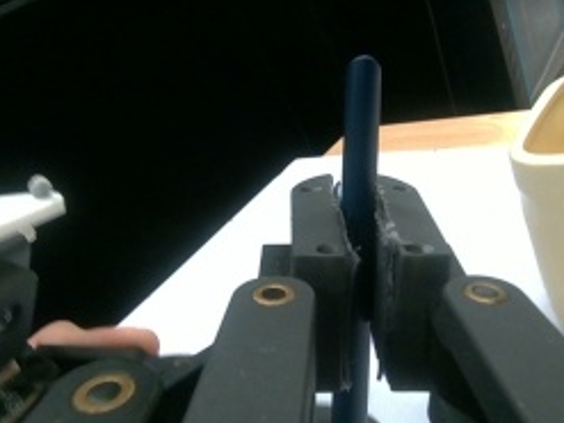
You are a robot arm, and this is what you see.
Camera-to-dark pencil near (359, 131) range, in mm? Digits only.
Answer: 102
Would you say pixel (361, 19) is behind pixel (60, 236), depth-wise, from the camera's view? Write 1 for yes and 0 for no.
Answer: 1
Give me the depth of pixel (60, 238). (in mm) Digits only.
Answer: 1070
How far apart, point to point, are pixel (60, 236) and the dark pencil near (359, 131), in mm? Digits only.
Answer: 1082
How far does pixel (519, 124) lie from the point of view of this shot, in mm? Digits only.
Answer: 477
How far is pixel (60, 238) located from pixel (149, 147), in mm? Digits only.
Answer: 288
